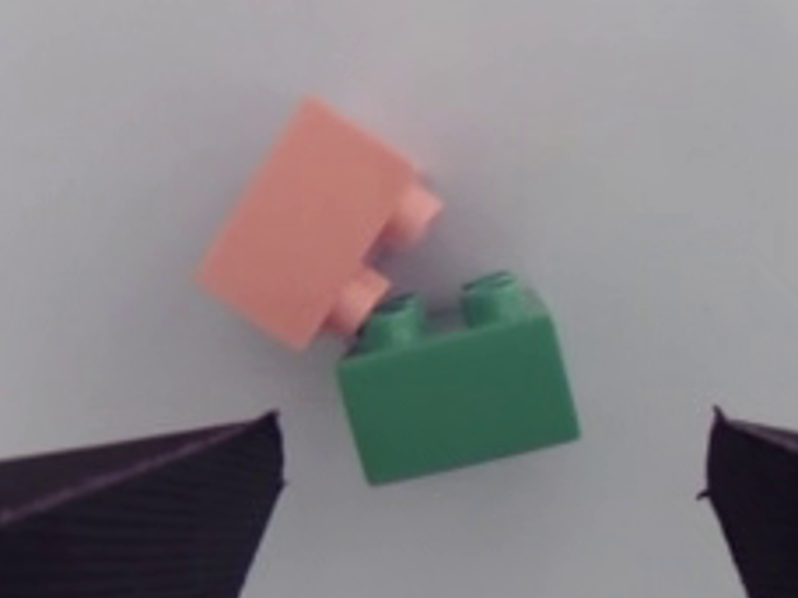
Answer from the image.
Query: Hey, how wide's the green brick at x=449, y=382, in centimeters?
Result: 2.1
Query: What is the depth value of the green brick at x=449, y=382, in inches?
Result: 4.3
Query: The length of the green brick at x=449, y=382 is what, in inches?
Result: 1.2
